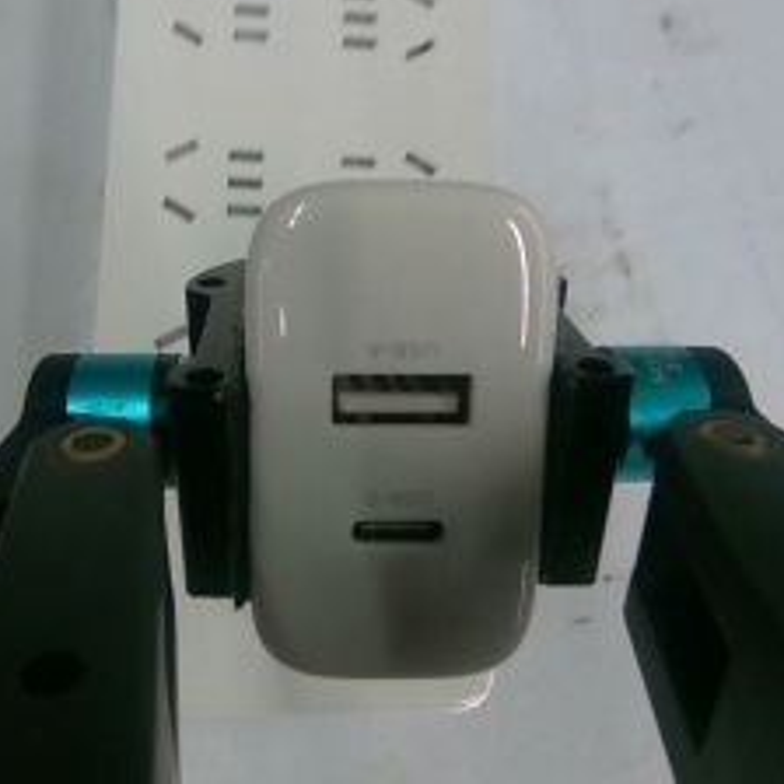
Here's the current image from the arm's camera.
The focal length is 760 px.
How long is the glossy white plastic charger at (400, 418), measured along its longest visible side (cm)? Roughly 6 cm at its longest.
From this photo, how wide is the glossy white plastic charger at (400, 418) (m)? Approximately 0.03 m.
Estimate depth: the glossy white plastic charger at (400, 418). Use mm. That's 86 mm.
